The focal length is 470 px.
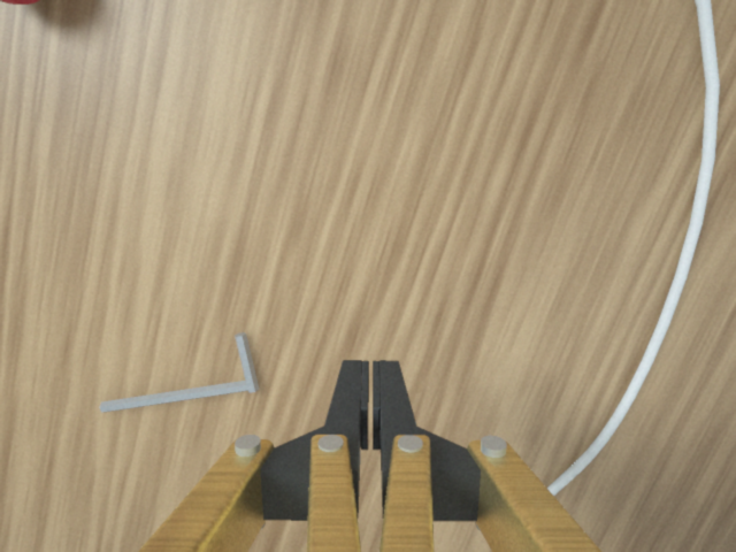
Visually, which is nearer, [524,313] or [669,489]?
[524,313]

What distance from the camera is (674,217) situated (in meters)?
0.19

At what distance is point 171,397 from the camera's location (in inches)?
8.12

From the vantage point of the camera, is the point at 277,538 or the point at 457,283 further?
the point at 277,538

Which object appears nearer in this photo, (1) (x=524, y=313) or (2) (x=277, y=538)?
(1) (x=524, y=313)

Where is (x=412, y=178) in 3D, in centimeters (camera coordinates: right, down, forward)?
(1.8, -3.9, 18.9)

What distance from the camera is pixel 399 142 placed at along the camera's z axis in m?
0.19

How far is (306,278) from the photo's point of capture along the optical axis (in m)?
0.20

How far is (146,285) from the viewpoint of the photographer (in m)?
0.20

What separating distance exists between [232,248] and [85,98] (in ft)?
0.26

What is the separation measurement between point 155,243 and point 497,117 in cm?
14.8

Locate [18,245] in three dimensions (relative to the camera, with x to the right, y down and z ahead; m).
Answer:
(-0.145, -0.013, 0.194)

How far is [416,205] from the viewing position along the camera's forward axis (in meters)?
0.19

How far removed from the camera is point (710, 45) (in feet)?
0.57

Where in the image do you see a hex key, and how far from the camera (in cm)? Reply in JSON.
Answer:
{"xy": [196, 392], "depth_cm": 20.6}

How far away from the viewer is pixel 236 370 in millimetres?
208

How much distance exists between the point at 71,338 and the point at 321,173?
0.13m

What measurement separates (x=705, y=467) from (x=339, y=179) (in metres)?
0.22
